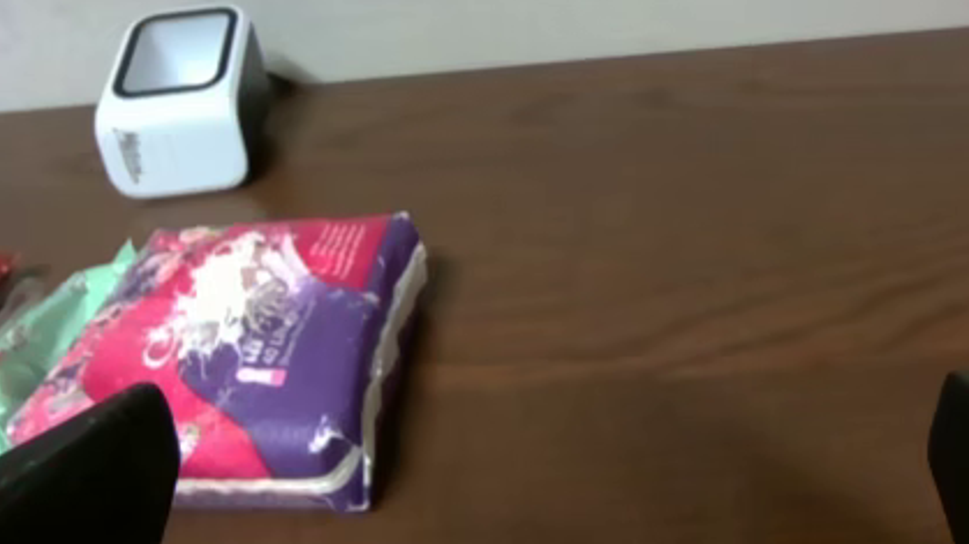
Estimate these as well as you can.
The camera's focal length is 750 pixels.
The camera's distance to the teal pack at (31, 343) comes out to 29.1 cm.
Relative to the end effector, the teal pack at (31, 343) falls on the left.
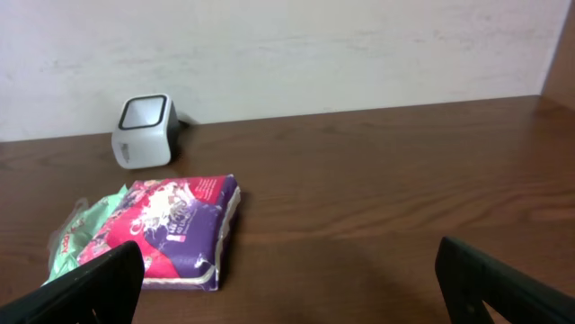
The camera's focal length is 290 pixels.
The camera's distance to the teal pack at (70, 238) comes out to 27.1 cm.
Relative to the end effector, the teal pack at (70, 238) falls on the left.
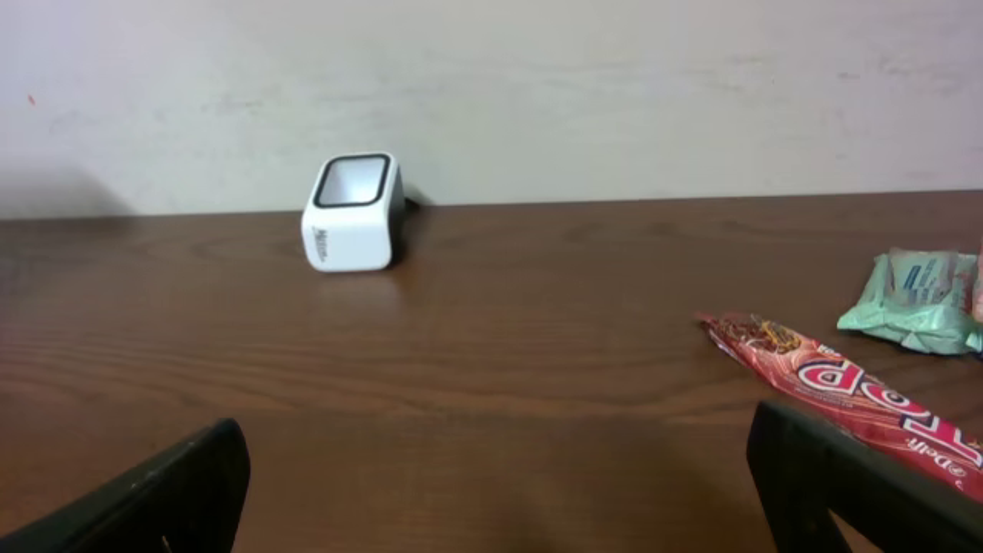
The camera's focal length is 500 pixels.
The camera's distance to the pale green packet at (910, 312) comes out to 33.2 cm.
Relative to the end effector, the pale green packet at (910, 312) falls on the right.
